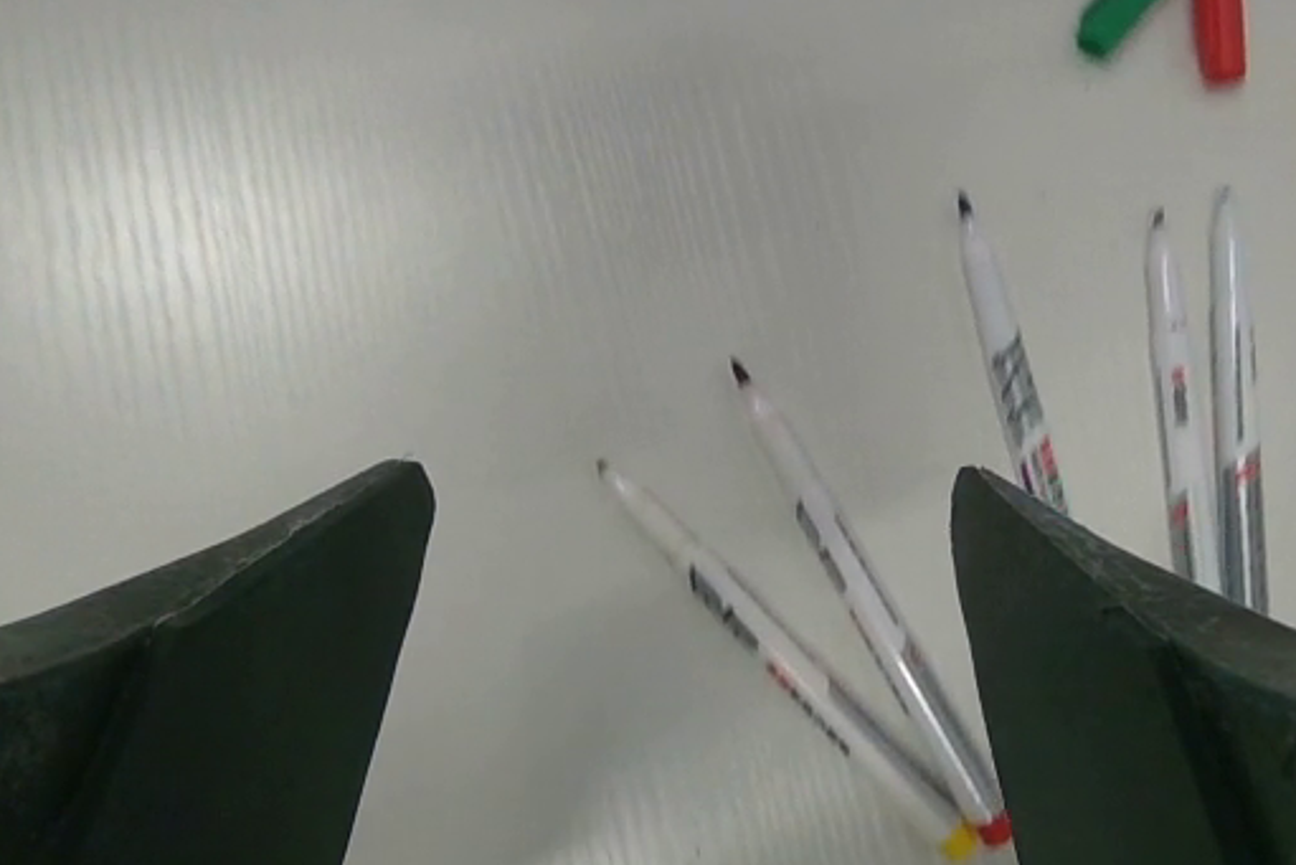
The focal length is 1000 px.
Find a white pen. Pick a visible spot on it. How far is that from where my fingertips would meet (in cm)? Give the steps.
Where the fingertips would meet: pixel (733, 495), depth ≈ 14.9 cm
White pen: pixel (888, 640), depth ≈ 24.3 cm
Forward = object depth − fingertip depth = 24.3 − 14.9 = 9.4 cm
Right of the fingertips ≈ 3.9 cm
Down from the fingertips ≈ 4.8 cm
Straight-line distance = √(forward² + right² + down²) = √(9.4² + 3.9² + 4.8²) = 11.3 cm
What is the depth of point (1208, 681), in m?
0.073
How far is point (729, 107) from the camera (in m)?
0.259
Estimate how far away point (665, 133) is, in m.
0.256
